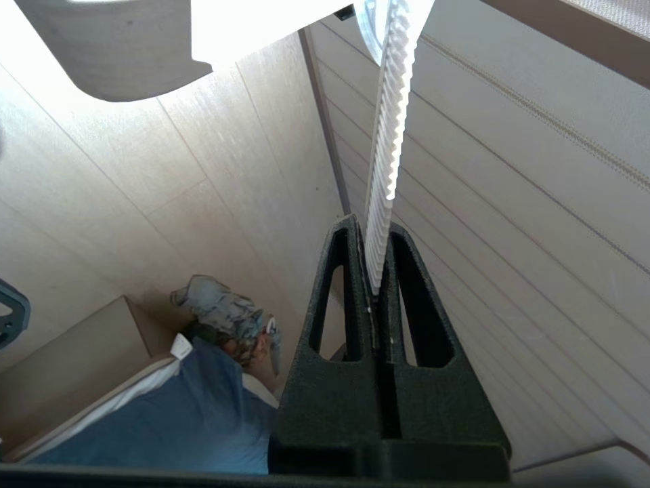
> Estimate the camera's range to the person at (199, 380). Report lengths in inches. A rough figure will do. Number only.
42
> What's the camera depth reading for the point at (196, 309)? Report lengths in inches. A rough figure will do. Number only.
59
> Under 30 inches from the camera, the point at (248, 335)? Reply YES or NO.
NO.
> which one closer to camera, the point at (590, 453) or the point at (532, 459)?
point at (590, 453)
